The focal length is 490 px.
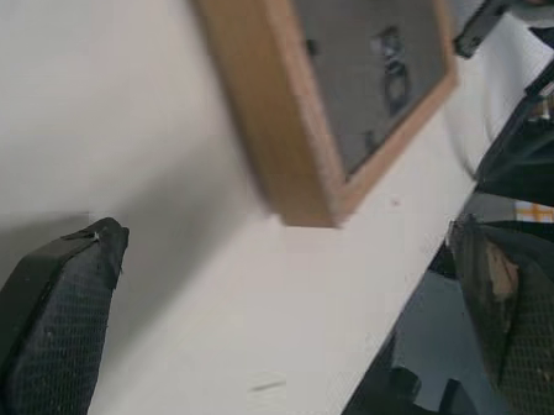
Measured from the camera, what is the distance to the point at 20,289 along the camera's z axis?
0.07 m

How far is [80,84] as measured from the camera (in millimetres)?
100

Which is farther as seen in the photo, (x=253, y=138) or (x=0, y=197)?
(x=253, y=138)

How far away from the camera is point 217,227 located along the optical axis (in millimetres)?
138

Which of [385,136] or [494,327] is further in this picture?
[385,136]

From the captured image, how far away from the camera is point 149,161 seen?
11.7 cm

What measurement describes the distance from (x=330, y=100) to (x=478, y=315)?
0.07 metres

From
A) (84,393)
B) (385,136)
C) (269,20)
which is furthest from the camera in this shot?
(385,136)

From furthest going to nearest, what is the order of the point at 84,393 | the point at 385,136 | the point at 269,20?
the point at 385,136, the point at 269,20, the point at 84,393

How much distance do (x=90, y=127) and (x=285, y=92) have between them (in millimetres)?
52

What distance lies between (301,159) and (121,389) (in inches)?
3.00

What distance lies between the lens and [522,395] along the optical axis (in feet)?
0.26

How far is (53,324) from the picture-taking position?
0.07 m

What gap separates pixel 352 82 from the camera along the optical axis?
151mm

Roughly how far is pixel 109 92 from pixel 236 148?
46 mm

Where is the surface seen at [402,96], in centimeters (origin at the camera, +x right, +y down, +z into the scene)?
(4.6, -4.1, 18.2)

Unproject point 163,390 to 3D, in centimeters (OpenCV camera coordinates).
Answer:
(-2.9, 4.6, 12.3)

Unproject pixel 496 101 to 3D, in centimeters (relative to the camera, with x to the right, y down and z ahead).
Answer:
(16.1, -7.8, 36.7)

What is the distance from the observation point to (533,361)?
0.08 m

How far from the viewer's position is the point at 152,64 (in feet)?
0.38

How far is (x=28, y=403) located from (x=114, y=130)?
0.06m

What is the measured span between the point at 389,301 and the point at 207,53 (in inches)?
5.82

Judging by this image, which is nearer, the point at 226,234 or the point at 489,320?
the point at 489,320
